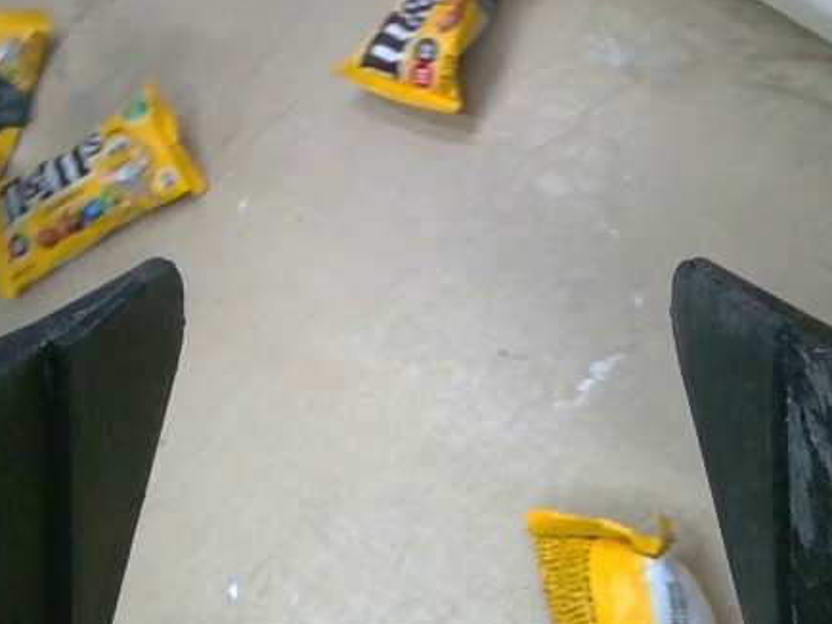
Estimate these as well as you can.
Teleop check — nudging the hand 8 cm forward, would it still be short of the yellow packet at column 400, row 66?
yes
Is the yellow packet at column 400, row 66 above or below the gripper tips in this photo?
above
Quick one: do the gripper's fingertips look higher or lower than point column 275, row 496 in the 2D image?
higher
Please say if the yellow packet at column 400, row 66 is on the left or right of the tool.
left
